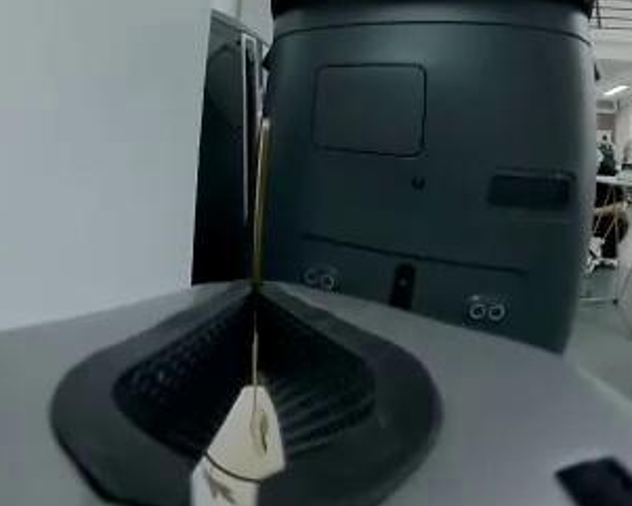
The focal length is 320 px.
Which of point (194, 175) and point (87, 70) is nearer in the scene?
point (87, 70)

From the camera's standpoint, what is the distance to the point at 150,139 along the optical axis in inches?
9.99

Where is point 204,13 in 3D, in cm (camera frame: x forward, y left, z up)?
(25.2, 11.4, 24.6)

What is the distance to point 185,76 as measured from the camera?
0.263 meters

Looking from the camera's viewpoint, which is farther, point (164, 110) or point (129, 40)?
point (164, 110)

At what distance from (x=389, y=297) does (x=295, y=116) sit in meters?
0.292

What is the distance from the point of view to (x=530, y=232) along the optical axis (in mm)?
393

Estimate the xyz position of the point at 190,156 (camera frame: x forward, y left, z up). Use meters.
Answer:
(0.305, 0.133, 0.096)

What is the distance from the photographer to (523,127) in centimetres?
35.3

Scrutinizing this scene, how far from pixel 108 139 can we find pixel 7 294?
0.488ft

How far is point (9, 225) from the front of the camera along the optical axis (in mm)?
168

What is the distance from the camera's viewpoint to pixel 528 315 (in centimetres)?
42.8

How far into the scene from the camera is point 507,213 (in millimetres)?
391

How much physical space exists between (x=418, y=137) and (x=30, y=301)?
0.444 metres

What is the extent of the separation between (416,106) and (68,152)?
39.1 cm

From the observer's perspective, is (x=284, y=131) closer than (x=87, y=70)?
No

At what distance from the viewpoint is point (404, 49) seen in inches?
13.95
